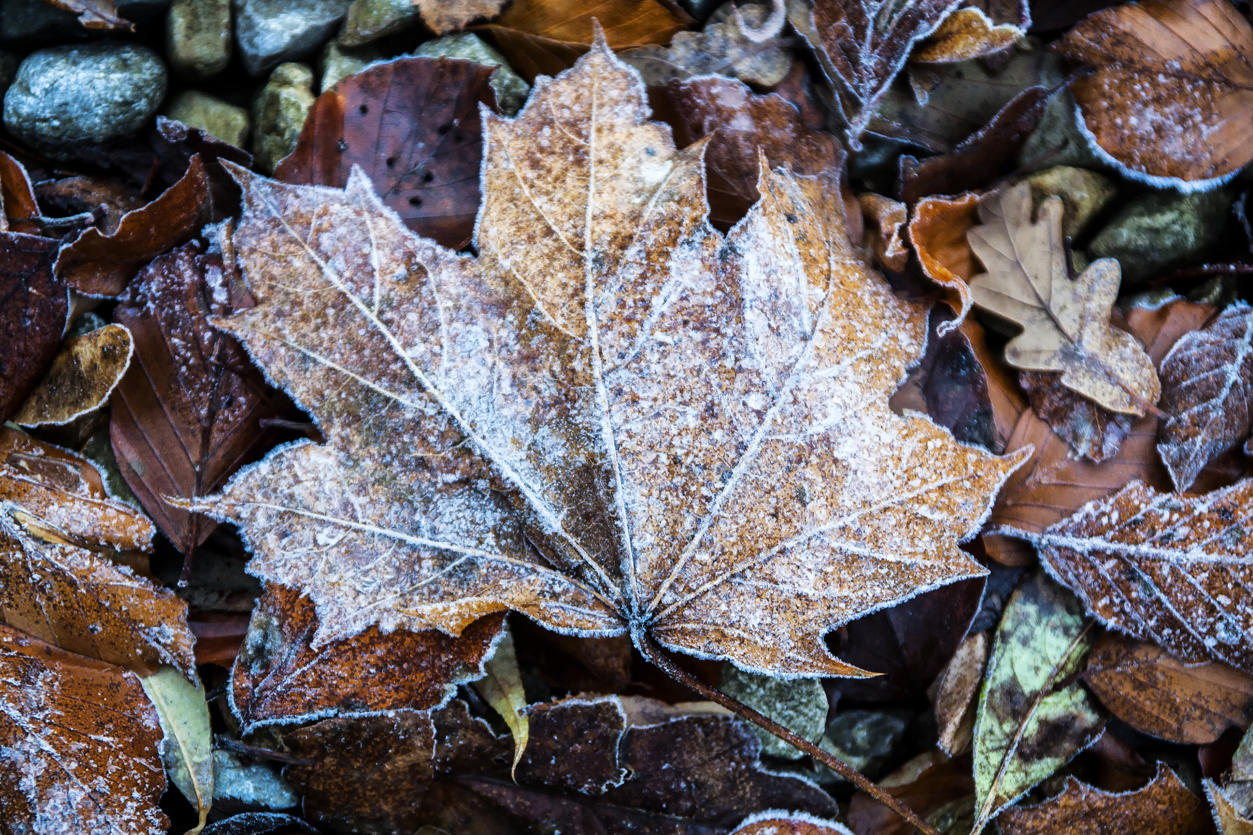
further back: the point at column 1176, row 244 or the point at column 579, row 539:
The point at column 1176, row 244.
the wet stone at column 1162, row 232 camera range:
172 mm.
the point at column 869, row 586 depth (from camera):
144 mm.
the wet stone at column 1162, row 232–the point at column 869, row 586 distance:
86 mm.
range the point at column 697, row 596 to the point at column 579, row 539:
19 mm.
